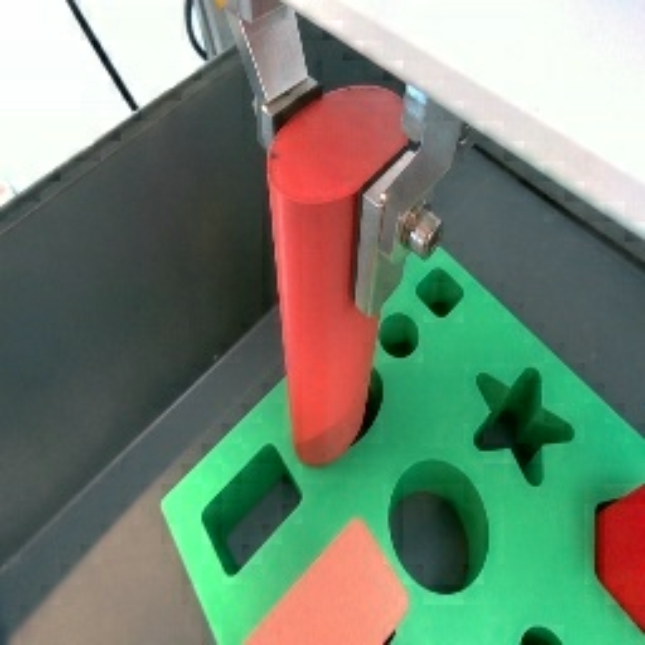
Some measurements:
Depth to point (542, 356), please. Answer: 24.4 cm.
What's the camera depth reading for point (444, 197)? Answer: 37.6 cm.
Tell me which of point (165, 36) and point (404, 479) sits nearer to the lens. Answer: Point (404, 479).
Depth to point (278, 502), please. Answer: 27.2 cm.
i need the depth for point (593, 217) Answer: 33.5 cm.
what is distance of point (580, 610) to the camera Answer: 18.8 cm.
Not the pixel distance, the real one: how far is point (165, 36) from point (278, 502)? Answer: 28.1 cm.
